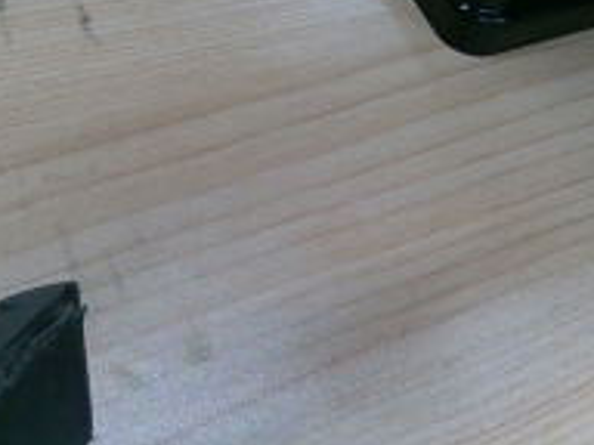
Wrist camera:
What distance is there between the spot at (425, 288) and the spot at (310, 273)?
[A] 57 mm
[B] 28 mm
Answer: B
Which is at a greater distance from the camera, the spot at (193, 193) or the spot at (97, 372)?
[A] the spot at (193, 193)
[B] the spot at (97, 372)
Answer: A
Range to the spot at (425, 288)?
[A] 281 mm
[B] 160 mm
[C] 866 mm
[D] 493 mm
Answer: B
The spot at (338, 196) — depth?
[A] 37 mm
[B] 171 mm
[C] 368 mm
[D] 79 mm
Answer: B
